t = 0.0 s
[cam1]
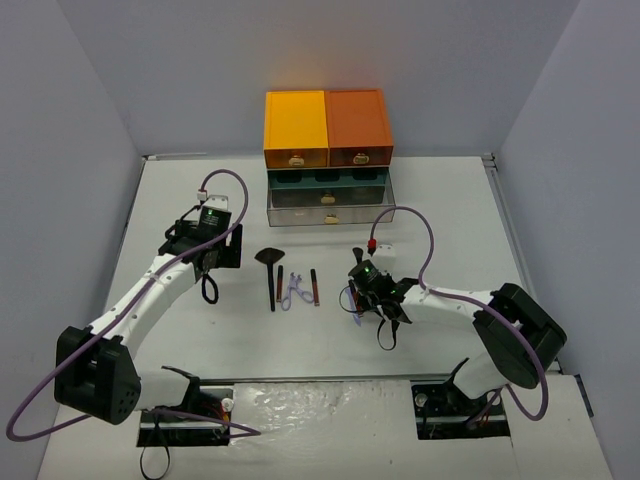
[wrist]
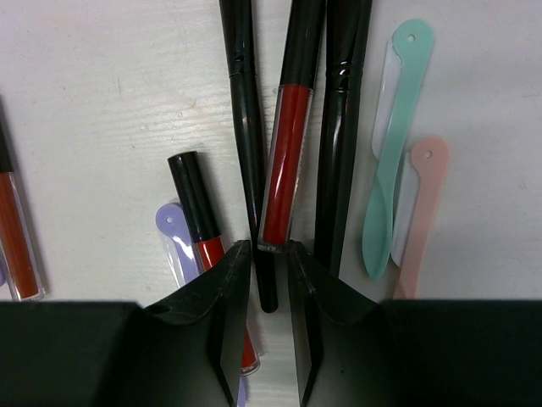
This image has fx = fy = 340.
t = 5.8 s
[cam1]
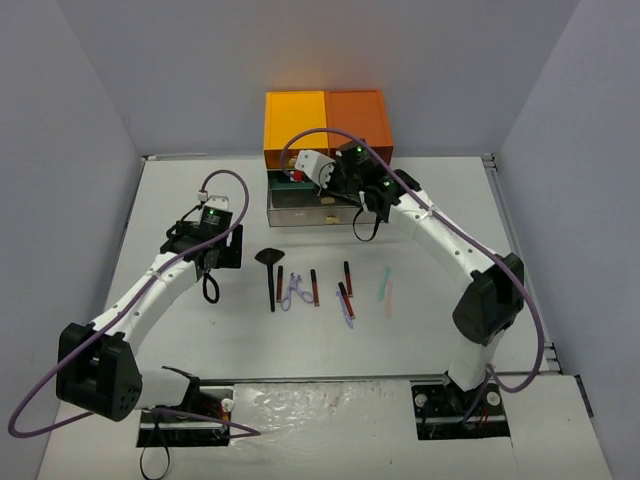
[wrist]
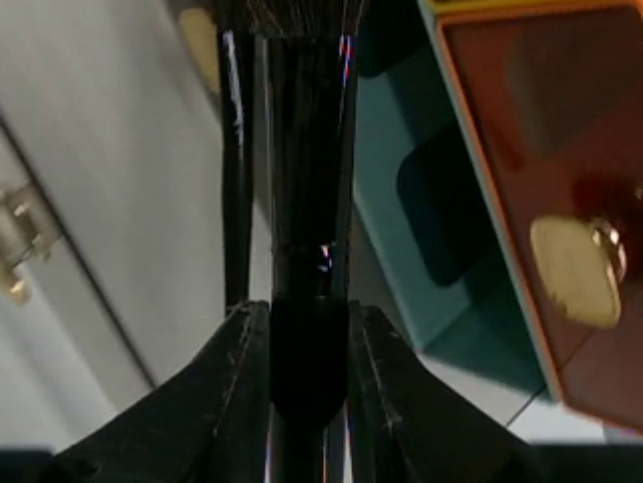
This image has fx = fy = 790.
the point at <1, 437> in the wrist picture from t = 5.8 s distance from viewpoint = 34.7 cm
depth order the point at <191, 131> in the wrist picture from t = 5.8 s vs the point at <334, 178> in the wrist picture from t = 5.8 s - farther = the point at <191, 131> in the wrist picture from t = 5.8 s
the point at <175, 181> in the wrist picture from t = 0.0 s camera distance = 14.4 cm
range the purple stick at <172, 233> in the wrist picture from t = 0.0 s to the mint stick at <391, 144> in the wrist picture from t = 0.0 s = 10.5 cm
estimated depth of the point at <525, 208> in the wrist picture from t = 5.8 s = 26.0 cm
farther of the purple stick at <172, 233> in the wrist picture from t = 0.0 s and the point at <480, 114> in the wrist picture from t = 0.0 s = the purple stick at <172, 233> in the wrist picture from t = 0.0 s
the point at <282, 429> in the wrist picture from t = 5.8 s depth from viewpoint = 13.9 cm
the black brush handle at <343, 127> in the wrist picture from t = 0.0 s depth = 13.2 cm
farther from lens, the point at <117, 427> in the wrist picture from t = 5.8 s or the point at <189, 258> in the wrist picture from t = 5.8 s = the point at <189, 258> in the wrist picture from t = 5.8 s
